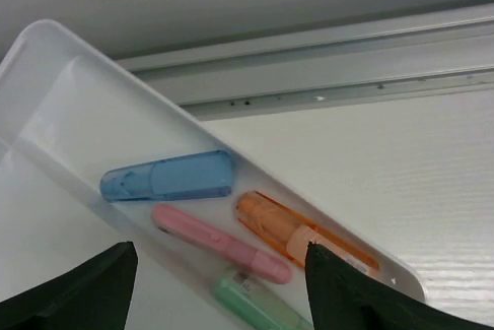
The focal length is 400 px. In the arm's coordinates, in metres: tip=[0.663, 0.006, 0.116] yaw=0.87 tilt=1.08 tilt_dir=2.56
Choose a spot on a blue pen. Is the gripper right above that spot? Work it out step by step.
Blue pen: at (203, 176)
Going straight down, the gripper lands at: (254, 260)
Offset right in the image ≈ -0.026 m
Offset up in the image ≈ 0.048 m
Image right, in the arm's axes = (cos(yaw), sin(yaw)) = (cos(0.87), sin(0.87)) = (0.645, 0.764)
Image up, in the arm's axes = (-sin(yaw), cos(yaw)) = (-0.764, 0.645)
Move = offset right × image right + offset up × image up = -0.026 × (0.645, 0.764) + 0.048 × (-0.764, 0.645) = (-0.053, 0.011) m
Target = tip + move = (0.663, 0.006) + (-0.053, 0.011) = (0.610, 0.017) m
Length of the move = √((-0.053)² + 0.011²) = 0.054 m
Lined up (within 0.02 m)? 0.054 ≥ 0.02, so no
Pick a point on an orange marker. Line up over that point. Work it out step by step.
Orange marker: at (275, 222)
Going straight down, the gripper lands at: (254, 260)
Offset right in the image ≈ 0.013 m
Offset up in the image ≈ 0.020 m
Image right, in the arm's axes = (cos(yaw), sin(yaw)) = (cos(0.87), sin(0.87)) = (0.645, 0.764)
Image up, in the arm's axes = (-sin(yaw), cos(yaw)) = (-0.764, 0.645)
Move = offset right × image right + offset up × image up = 0.013 × (0.645, 0.764) + 0.020 × (-0.764, 0.645) = (-0.007, 0.023) m
Target = tip + move = (0.663, 0.006) + (-0.007, 0.023) = (0.656, 0.029) m
Length of the move = √((-0.007)² + 0.023²) = 0.024 m
Lined up before the move (within 0.02 m)? 0.024 ≥ 0.02, so no
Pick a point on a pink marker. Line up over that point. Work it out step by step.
Pink marker: at (173, 221)
Going straight down, the gripper lands at: (254, 260)
Offset right in the image ≈ -0.046 m
Offset up in the image ≈ 0.023 m
Image right, in the arm's axes = (cos(yaw), sin(yaw)) = (cos(0.87), sin(0.87)) = (0.645, 0.764)
Image up, in the arm's axes = (-sin(yaw), cos(yaw)) = (-0.764, 0.645)
Move = offset right × image right + offset up × image up = -0.046 × (0.645, 0.764) + 0.023 × (-0.764, 0.645) = (-0.047, -0.020) m
Target = tip + move = (0.663, 0.006) + (-0.047, -0.020) = (0.616, -0.014) m
Length of the move = √((-0.047)² + (-0.020)²) = 0.051 m
Lined up before the move (within 0.02 m)? 0.051 ≥ 0.02, so no
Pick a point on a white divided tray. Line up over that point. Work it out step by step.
White divided tray: at (11, 214)
Going straight down, the gripper lands at: (254, 260)
Offset right in the image ≈ -0.167 m
Offset up in the image ≈ 0.035 m
Image right, in the arm's axes = (cos(yaw), sin(yaw)) = (cos(0.87), sin(0.87)) = (0.645, 0.764)
Image up, in the arm's axes = (-sin(yaw), cos(yaw)) = (-0.764, 0.645)
Move = offset right × image right + offset up × image up = -0.167 × (0.645, 0.764) + 0.035 × (-0.764, 0.645) = (-0.134, -0.105) m
Target = tip + move = (0.663, 0.006) + (-0.134, -0.105) = (0.529, -0.099) m
Length of the move = √((-0.134)² + (-0.105)²) = 0.170 m
Lined up before the move (within 0.02 m)? 0.170 ≥ 0.02, so no
